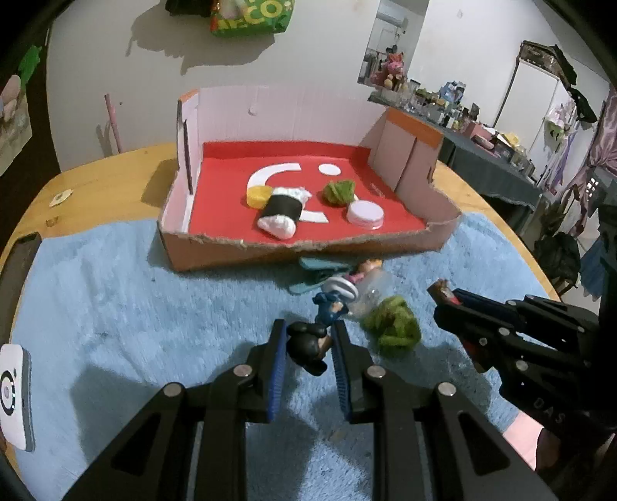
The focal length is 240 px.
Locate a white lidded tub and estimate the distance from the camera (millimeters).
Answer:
[365,216], 231 millimeters

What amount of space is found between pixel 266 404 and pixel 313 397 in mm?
74

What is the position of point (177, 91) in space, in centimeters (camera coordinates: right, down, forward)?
(-61.9, -83.5, 75.8)

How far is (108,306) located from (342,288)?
0.17m

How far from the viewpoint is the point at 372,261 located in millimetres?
191

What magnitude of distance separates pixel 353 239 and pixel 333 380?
9.5cm

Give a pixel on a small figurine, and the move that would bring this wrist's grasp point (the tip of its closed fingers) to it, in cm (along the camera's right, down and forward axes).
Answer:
[314,339], offset (0.4, 0.0, -2.0)

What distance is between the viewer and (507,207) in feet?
3.87

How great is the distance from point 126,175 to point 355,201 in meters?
0.34

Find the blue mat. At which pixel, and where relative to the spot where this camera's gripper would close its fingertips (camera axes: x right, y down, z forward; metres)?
(135, 301), offset (-0.130, -0.009, 0.012)

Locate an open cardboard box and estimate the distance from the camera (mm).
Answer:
(270, 254), 160 mm

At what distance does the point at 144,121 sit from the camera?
2.613 ft

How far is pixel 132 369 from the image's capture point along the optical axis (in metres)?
0.11

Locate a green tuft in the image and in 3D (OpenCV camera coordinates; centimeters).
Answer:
(393, 328), at (5.8, 4.2, 14.9)

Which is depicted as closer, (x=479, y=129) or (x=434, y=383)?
(x=434, y=383)

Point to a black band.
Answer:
(284, 212)

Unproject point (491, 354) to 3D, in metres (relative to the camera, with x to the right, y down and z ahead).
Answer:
(0.099, 0.047, 0.092)

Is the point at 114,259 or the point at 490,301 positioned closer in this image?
the point at 490,301

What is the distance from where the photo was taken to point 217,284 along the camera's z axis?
16.9cm

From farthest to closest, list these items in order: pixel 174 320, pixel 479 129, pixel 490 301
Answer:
pixel 479 129
pixel 174 320
pixel 490 301

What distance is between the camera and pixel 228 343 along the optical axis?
0.14 metres

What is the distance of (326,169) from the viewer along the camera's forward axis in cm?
31.6

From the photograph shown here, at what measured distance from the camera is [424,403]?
64mm
